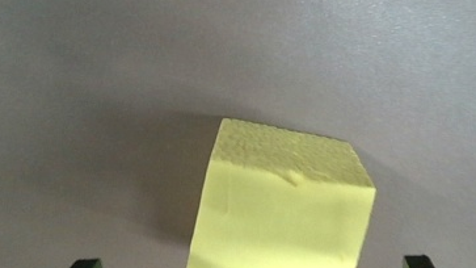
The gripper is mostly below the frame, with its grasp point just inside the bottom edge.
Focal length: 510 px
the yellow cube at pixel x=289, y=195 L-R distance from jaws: right: 11 mm
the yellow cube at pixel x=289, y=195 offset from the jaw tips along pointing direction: 11 mm
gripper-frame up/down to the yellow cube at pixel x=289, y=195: up: 19 mm
